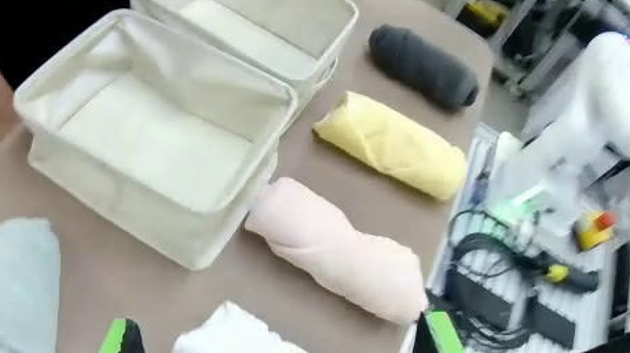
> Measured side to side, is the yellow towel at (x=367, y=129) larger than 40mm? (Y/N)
Y
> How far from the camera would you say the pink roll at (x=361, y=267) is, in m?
0.565m
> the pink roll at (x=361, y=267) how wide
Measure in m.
0.076m
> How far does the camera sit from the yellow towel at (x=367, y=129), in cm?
67.9cm
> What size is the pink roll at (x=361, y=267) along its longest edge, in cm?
24.2cm
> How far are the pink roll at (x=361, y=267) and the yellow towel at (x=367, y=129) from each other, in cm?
21.0cm
